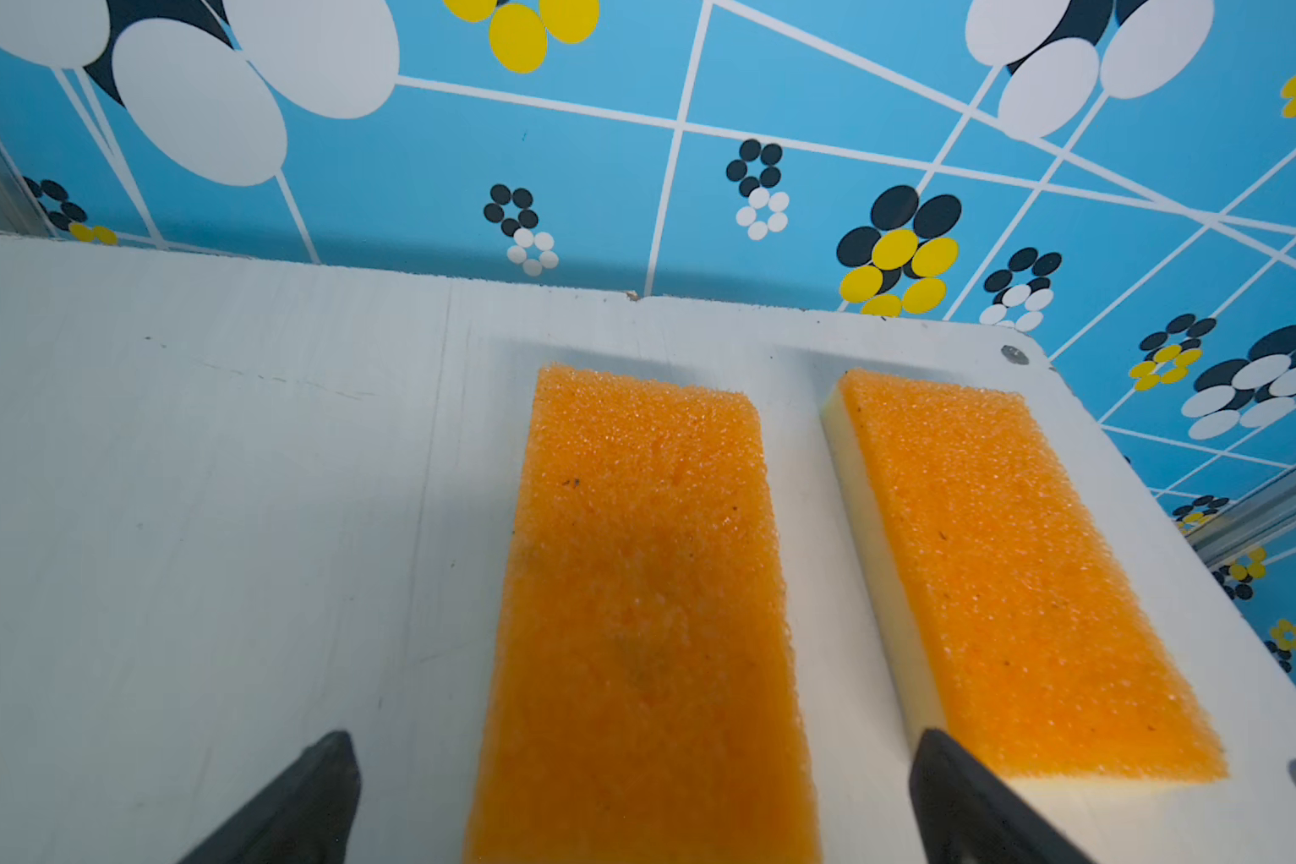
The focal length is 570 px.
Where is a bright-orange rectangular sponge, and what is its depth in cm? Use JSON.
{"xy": [643, 763], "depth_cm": 11.1}
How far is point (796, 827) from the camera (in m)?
0.11
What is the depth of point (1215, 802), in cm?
14.9
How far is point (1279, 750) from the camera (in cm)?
16.2
